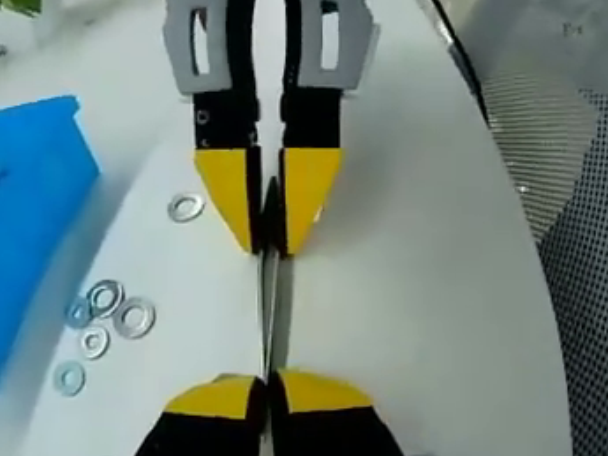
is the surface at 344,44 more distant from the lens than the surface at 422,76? No
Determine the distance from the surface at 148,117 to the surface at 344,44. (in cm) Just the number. 17.6
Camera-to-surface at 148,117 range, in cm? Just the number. 24.2
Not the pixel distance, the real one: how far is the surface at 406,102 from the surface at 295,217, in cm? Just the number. 13.5
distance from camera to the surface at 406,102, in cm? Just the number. 22.8
